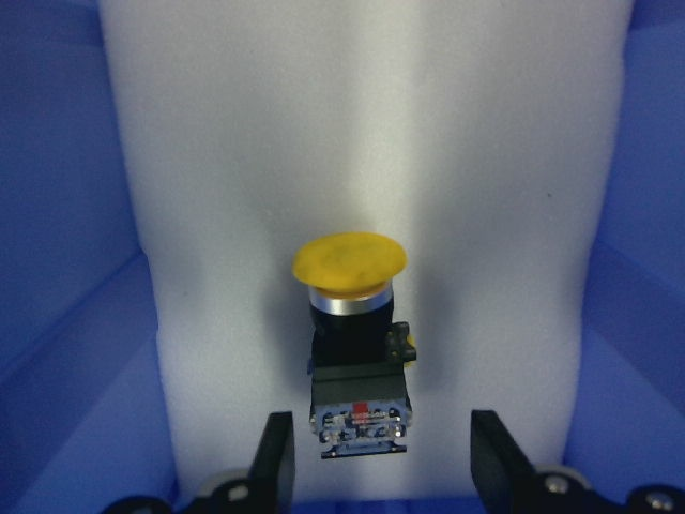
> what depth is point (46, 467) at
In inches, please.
5.3
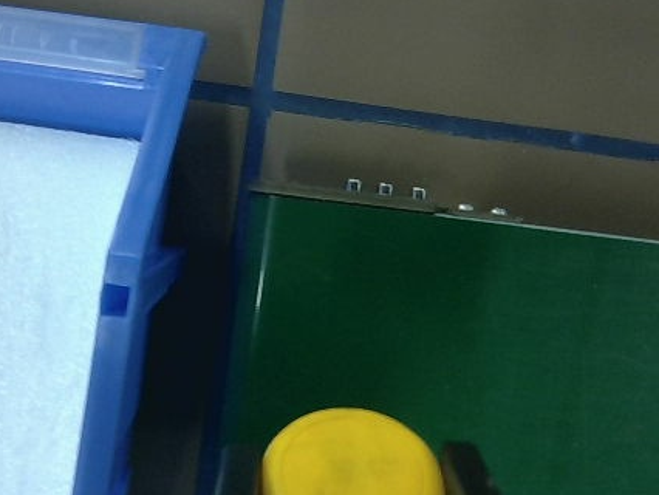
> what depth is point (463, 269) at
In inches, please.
11.9
